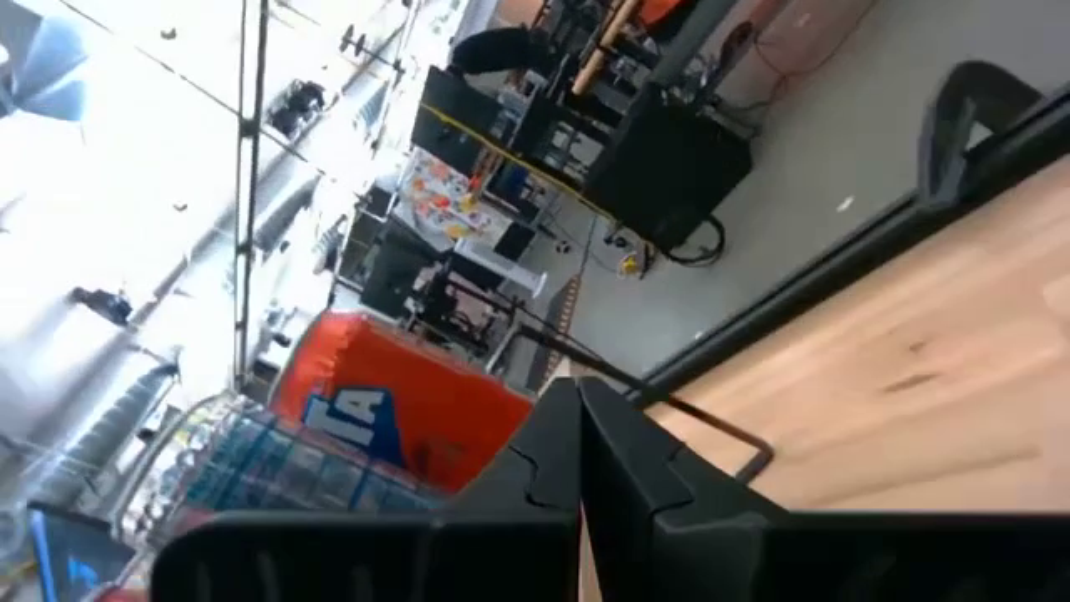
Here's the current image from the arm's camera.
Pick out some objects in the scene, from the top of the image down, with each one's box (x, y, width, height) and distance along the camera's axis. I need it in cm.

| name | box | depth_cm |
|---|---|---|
| black computer monitor | [411, 67, 91, 107] | 282.1 |
| black office chair | [583, 84, 169, 182] | 250.8 |
| black computer monitor | [361, 222, 79, 96] | 448.4 |
| orange bag | [269, 311, 263, 181] | 23.2 |
| wire basket | [112, 393, 331, 157] | 17.4 |

